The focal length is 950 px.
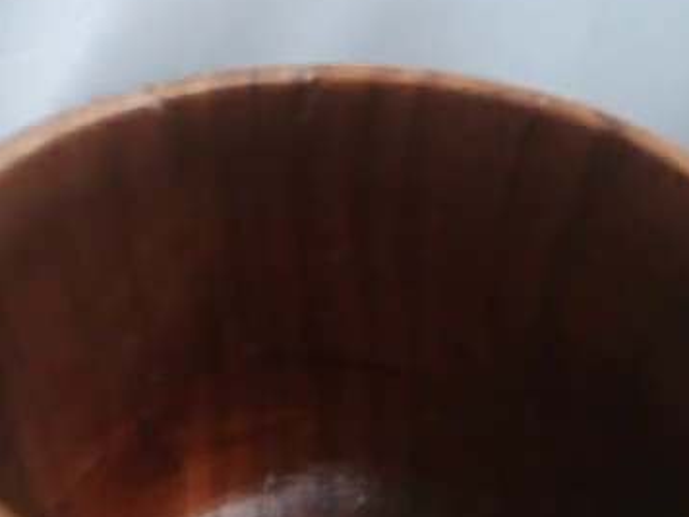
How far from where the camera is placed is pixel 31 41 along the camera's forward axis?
27.25 inches

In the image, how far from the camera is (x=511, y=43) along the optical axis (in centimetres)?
59.0

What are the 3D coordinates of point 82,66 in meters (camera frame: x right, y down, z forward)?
(-0.187, -0.137, 0.677)

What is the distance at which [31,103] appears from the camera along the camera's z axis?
2.334 feet

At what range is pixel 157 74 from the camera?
66.1cm

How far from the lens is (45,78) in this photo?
0.697m

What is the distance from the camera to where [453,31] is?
1.963ft

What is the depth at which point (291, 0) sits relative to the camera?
24.15 inches

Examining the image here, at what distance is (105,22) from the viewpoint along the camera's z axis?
654 millimetres

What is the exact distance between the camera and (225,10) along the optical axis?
62.6 cm
